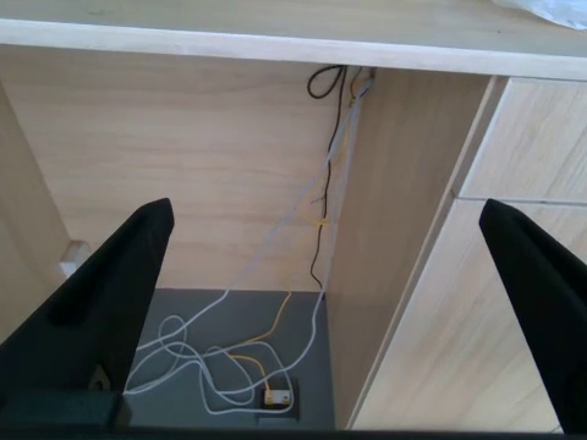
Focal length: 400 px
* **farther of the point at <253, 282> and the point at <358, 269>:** The point at <253, 282>
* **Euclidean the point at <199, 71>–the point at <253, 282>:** 65 centimeters
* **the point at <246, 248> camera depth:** 114 centimeters
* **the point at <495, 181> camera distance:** 40 centimeters
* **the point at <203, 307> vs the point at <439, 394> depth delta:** 47 centimeters
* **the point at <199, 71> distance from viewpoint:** 81 centimeters
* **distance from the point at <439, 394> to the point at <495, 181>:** 49 centimeters
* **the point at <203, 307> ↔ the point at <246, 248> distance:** 23 centimeters
